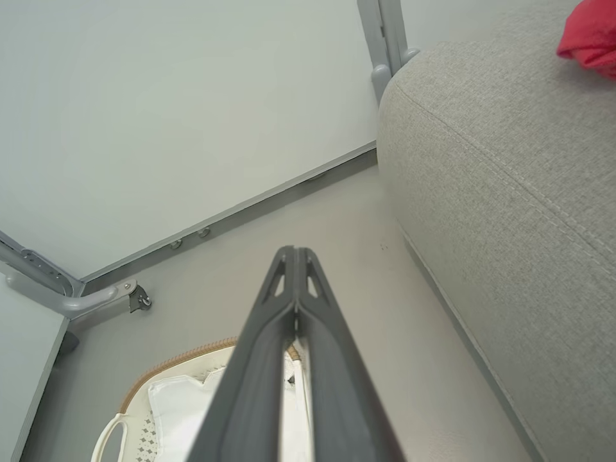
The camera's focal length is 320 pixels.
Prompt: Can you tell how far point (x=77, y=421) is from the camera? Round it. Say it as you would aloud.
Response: Twenty-five inches.

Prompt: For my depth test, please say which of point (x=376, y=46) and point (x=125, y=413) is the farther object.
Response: Point (x=376, y=46).

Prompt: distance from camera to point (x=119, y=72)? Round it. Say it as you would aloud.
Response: Twenty-two inches.

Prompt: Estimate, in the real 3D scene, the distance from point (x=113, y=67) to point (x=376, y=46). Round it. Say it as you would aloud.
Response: Twenty inches.

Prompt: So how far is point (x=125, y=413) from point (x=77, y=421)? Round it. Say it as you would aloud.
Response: Fourteen inches.

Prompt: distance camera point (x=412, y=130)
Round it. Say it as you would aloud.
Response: Fourteen inches.

